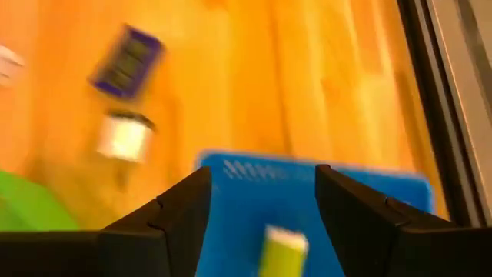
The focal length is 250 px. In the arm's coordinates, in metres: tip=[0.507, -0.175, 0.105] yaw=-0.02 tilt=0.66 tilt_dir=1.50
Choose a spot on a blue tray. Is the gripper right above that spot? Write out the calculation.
Blue tray: at (264, 185)
Where the gripper would land: (252, 195)
Offset right in the image ≈ 0.009 m
Offset up in the image ≈ 0.007 m
Image right, in the arm's axes = (cos(yaw), sin(yaw)) = (cos(-0.02), sin(-0.02)) = (1.000, -0.020)
Image up, in the arm's axes = (-sin(yaw), cos(yaw)) = (0.020, 1.000)
Move = offset right × image right + offset up × image up = 0.009 × (1.000, -0.020) + 0.007 × (0.020, 1.000) = (0.009, 0.007) m
Goal = tip + move = (0.507, -0.175) + (0.009, 0.007) = (0.516, -0.168) m
Distance to move = √(0.009² + 0.007²) = 0.011 m
Lined up (within 0.02 m)? 0.011 < 0.02, so yes
